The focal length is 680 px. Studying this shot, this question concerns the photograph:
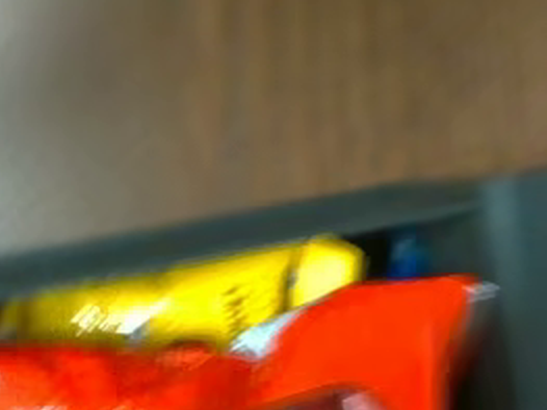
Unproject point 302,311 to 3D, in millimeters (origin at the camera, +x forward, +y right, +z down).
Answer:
(161, 7, 25)

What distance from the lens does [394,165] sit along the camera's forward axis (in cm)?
23.7

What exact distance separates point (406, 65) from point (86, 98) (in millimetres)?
109

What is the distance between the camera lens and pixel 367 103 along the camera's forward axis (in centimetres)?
23.5

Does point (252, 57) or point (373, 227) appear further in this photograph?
point (252, 57)

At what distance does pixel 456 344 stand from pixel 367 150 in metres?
0.093

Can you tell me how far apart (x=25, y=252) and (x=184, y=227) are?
0.053 m

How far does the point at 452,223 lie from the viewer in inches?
6.52

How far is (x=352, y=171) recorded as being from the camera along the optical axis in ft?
0.771

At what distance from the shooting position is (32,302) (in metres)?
0.165

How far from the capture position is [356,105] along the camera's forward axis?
0.771 ft

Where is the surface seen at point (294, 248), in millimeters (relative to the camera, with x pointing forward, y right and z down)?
(169, 5, 11)

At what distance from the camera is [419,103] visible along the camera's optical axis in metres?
0.238

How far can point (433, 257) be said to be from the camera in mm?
176

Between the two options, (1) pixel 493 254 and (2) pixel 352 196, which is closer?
(1) pixel 493 254

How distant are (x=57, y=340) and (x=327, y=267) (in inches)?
2.77

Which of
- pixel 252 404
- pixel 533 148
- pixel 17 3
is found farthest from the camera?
pixel 533 148

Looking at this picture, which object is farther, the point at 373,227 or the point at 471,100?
the point at 471,100

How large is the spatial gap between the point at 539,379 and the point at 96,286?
4.42 inches

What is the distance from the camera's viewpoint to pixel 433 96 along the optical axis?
0.782 feet

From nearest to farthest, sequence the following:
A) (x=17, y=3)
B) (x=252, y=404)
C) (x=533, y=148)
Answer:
(x=252, y=404) → (x=17, y=3) → (x=533, y=148)

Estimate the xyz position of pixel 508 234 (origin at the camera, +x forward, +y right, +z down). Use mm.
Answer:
(159, 56, 7)

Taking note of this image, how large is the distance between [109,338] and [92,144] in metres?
0.078
